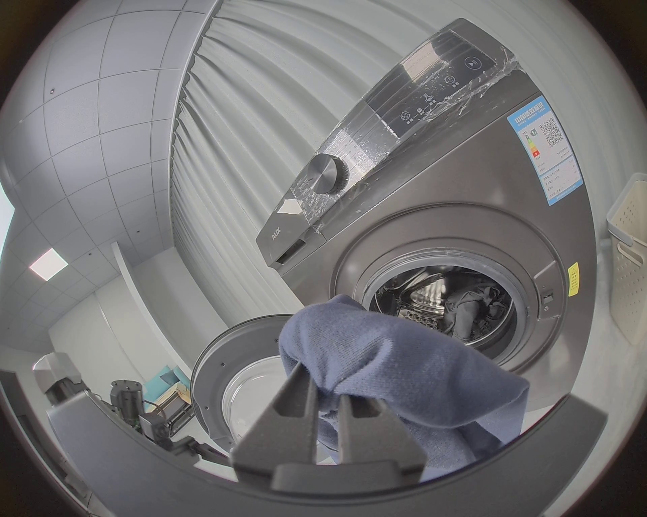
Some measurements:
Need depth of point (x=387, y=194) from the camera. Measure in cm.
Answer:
About 21.3 cm.
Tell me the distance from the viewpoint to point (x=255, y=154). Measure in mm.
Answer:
About 926 mm.
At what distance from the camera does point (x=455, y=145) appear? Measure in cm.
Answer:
About 14.2 cm.
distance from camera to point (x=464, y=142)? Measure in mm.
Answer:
About 134 mm.
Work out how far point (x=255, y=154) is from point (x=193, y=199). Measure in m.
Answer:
About 1.358 m.
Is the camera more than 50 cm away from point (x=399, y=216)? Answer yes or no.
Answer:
No.
